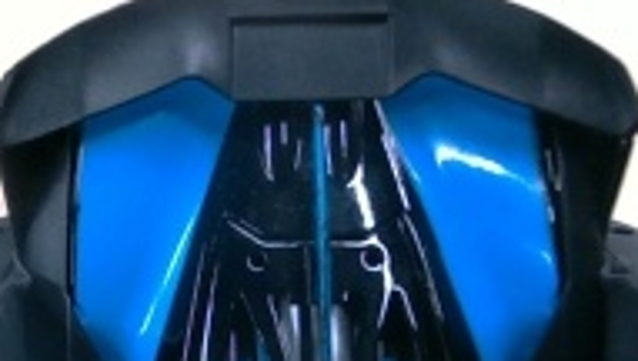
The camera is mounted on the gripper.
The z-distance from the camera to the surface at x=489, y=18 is eight centimetres.
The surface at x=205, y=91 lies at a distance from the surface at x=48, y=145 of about two centimetres.
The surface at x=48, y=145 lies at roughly eight centimetres from the camera.
